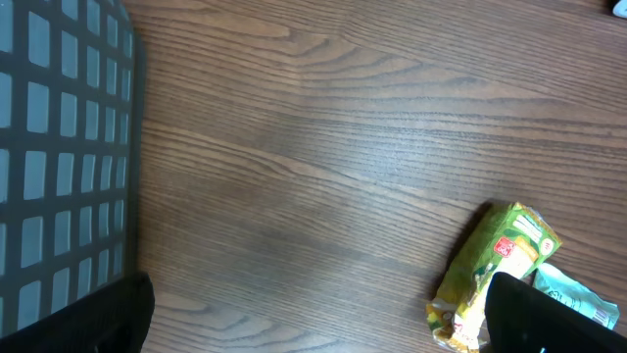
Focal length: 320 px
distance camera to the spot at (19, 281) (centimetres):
16.4
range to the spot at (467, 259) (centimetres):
28.4
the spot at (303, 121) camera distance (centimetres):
31.1
